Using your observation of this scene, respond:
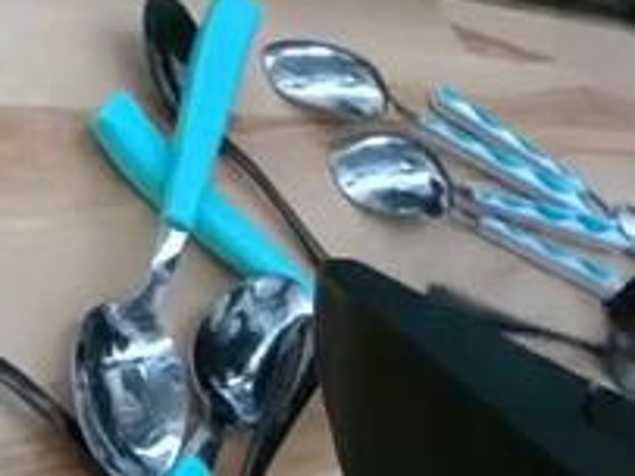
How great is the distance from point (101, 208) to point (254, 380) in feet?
0.23

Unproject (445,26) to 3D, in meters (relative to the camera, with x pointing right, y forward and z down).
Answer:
(0.066, 0.572, -0.115)

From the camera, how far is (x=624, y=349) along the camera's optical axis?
49.5 centimetres

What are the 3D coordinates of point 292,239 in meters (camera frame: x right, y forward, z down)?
(-0.010, 0.372, 0.000)

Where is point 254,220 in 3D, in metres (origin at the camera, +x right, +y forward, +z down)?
(-0.023, 0.362, -0.006)

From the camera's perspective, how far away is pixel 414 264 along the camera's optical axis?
1.378 feet

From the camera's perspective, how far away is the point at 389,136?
0.44 meters

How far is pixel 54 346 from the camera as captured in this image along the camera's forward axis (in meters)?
0.27

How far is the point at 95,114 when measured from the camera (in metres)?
0.33

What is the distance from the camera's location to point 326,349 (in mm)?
108

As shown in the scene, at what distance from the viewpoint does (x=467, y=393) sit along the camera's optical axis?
3.19 inches

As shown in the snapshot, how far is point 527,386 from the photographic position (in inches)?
3.22

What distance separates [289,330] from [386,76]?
0.20 metres

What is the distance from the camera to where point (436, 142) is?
489 millimetres
